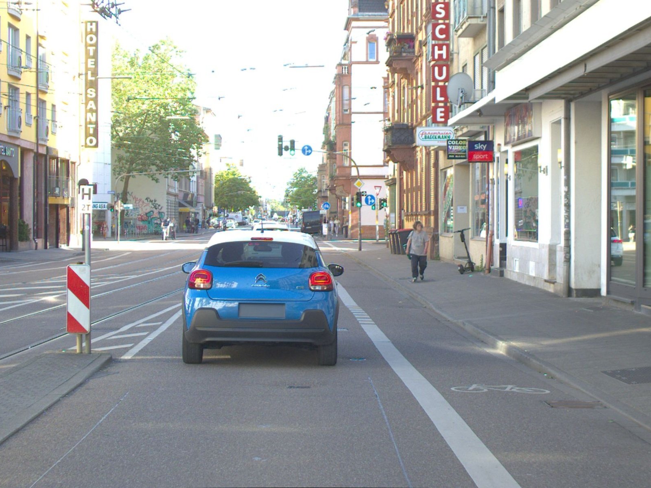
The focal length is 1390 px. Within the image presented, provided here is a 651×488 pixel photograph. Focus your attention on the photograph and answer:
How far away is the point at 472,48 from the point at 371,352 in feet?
92.3

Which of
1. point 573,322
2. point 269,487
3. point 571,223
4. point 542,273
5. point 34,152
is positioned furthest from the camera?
point 34,152

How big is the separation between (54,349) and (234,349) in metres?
3.24

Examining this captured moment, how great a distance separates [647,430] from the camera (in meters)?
10.6

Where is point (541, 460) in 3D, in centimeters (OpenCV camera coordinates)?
(141, 141, 917)

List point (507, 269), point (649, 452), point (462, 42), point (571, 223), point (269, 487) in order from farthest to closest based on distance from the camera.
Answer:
point (462, 42) > point (507, 269) > point (571, 223) > point (649, 452) > point (269, 487)

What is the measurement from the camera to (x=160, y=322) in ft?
70.7

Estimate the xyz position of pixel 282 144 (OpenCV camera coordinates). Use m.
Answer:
(-2.26, -5.23, 74.00)

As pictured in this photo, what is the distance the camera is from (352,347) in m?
17.9

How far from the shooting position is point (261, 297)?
1434 centimetres

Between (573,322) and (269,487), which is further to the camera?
(573,322)

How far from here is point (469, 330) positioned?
70.7 feet

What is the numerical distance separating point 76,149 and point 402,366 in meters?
63.3

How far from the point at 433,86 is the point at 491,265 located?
17.1m

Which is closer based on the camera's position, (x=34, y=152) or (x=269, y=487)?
(x=269, y=487)

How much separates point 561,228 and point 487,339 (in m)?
9.02

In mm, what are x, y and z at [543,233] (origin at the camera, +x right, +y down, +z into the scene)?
(5126, -249, 32847)

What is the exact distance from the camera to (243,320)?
14.3 m

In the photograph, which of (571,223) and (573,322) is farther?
(571,223)

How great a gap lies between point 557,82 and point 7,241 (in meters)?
47.9

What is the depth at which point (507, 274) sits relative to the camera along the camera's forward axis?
3441cm

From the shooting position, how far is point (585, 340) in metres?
17.5

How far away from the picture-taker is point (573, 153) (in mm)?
26561
